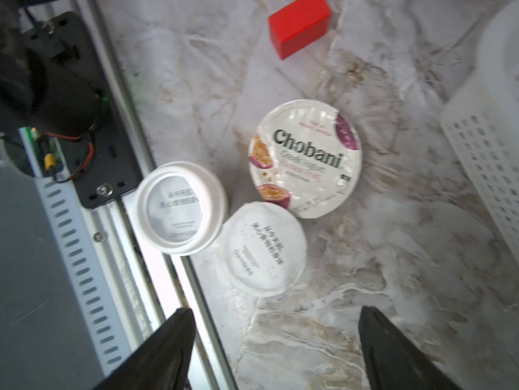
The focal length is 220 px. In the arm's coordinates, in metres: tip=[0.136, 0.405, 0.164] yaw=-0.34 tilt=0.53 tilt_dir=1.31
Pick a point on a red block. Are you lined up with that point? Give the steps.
Red block: pixel (298, 23)
Where the gripper would land: (283, 267)
Error right in the image ≈ 0.012 m
Error up in the image ≈ 0.217 m
Image right, in the arm's axes = (cos(yaw), sin(yaw)) = (cos(-0.34), sin(-0.34)) = (0.943, -0.333)
Image up, in the arm's axes = (-sin(yaw), cos(yaw)) = (0.333, 0.943)
Move = error right · image right + error up · image up = 0.012 · (0.943, -0.333) + 0.217 · (0.333, 0.943) = (0.084, 0.201) m
Goal = tip + move = (0.136, 0.405) + (0.084, 0.201) = (0.220, 0.606) m
Distance to move = √(0.084² + 0.201²) = 0.218 m
Lined up (within 0.02 m)? 0.218 ≥ 0.02, so no
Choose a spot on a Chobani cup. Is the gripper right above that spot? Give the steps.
Chobani cup: pixel (305, 159)
Where the gripper would land: (283, 267)
Error right in the image ≈ 0.017 m
Error up in the image ≈ 0.086 m
Image right, in the arm's axes = (cos(yaw), sin(yaw)) = (cos(-0.34), sin(-0.34)) = (0.943, -0.333)
Image up, in the arm's axes = (-sin(yaw), cos(yaw)) = (0.333, 0.943)
Move = error right · image right + error up · image up = 0.017 · (0.943, -0.333) + 0.086 · (0.333, 0.943) = (0.045, 0.075) m
Goal = tip + move = (0.136, 0.405) + (0.045, 0.075) = (0.181, 0.480) m
Distance to move = √(0.045² + 0.075²) = 0.087 m
Lined up (within 0.02 m)? 0.087 ≥ 0.02, so no
